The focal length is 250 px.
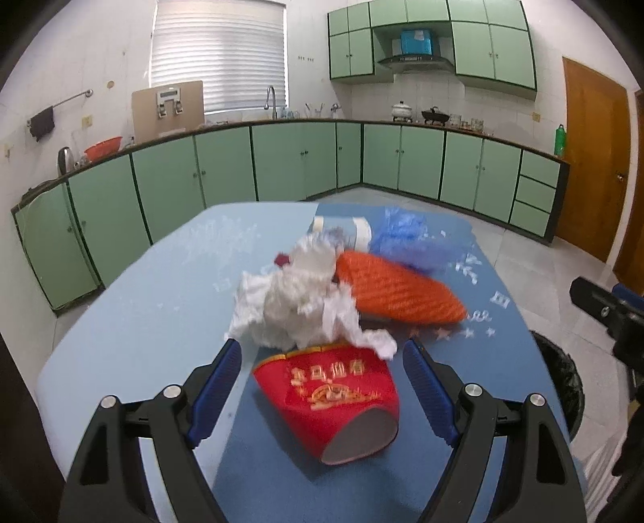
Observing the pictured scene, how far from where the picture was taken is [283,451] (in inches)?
5.12

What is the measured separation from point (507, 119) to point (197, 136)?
2.77 meters

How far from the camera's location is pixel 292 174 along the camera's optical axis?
76.45 inches

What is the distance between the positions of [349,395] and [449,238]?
0.34 m

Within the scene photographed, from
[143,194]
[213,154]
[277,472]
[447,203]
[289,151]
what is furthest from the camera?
[447,203]

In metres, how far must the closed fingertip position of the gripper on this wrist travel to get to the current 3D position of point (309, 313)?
0.03

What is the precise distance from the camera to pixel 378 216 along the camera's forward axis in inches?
18.08

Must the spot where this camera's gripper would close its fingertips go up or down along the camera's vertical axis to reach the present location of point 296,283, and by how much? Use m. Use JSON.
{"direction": "up", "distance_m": 0.029}

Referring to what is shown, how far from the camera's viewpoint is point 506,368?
16.7 centimetres

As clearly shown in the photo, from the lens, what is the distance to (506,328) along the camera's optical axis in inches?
8.11

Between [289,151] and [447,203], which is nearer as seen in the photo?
[289,151]

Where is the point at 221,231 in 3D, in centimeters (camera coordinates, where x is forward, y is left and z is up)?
(42.4, 18.5, 7.9)

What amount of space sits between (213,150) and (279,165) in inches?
22.94

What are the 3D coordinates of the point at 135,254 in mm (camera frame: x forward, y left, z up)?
(1235, 1181, 122)

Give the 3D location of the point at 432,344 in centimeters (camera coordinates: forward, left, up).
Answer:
(20.2, -10.0, -6.4)

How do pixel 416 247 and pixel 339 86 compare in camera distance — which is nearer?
pixel 416 247

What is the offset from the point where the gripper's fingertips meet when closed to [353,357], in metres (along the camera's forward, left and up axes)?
(0.039, -0.023, -0.025)

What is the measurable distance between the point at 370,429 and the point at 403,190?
2.55 meters

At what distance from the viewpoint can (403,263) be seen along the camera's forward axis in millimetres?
216

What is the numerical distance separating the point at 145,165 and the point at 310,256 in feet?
5.02

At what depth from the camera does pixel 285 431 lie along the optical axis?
0.14 meters

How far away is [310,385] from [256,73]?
263.3 centimetres

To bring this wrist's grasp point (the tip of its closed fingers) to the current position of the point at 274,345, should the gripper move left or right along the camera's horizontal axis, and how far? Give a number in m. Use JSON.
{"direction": "left", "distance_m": 0.039}

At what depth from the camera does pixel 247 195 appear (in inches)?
68.08

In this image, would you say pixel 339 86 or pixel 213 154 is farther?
pixel 339 86

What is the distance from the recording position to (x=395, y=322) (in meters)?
0.23

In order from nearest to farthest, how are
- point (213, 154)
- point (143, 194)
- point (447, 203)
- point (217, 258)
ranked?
point (217, 258)
point (143, 194)
point (213, 154)
point (447, 203)
